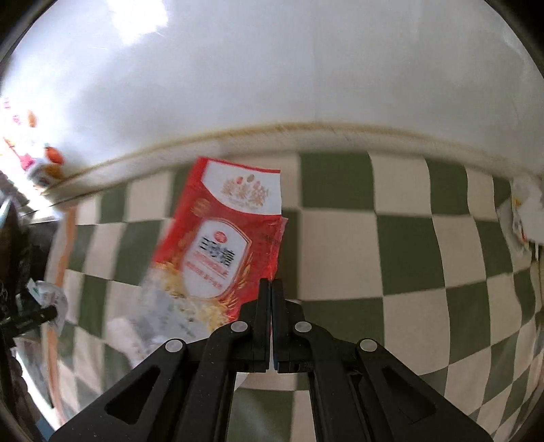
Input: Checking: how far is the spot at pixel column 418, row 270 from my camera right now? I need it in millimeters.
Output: ~134mm
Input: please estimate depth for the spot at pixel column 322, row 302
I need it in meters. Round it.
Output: ~0.14m
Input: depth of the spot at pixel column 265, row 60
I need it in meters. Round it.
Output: ~0.12m
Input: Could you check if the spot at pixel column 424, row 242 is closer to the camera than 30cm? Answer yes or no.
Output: yes
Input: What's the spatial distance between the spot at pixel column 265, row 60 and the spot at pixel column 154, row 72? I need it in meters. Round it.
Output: ~0.10m
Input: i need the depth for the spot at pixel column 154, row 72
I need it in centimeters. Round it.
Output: ~12cm
